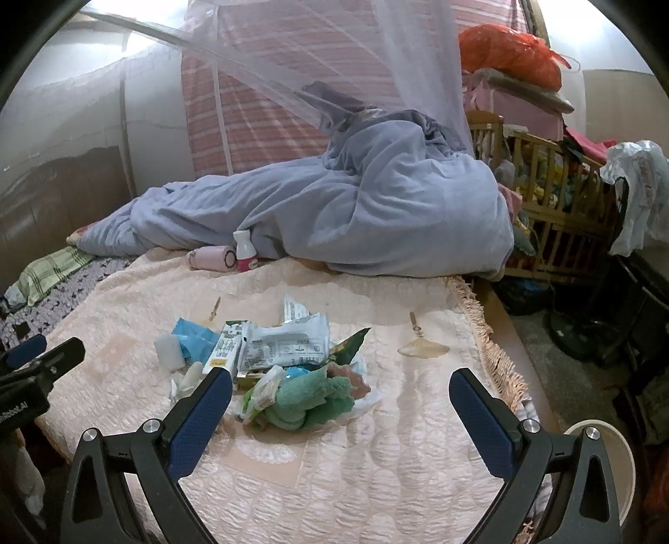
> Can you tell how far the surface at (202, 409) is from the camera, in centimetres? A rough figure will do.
Seen from the camera, the surface at (202, 409) lies at a depth of 8cm.
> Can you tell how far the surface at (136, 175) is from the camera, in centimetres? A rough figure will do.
Seen from the camera, the surface at (136, 175) lies at a depth of 146cm.
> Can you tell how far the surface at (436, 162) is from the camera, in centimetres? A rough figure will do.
Seen from the camera, the surface at (436, 162) lies at a depth of 43cm.
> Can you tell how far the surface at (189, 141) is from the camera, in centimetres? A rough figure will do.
Seen from the camera, the surface at (189, 141) lies at a depth of 132cm.
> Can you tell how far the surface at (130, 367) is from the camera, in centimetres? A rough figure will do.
Seen from the camera, the surface at (130, 367) lies at a depth of 34cm.
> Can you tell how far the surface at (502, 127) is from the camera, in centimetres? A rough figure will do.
Seen from the camera, the surface at (502, 127) lies at a depth of 63cm.
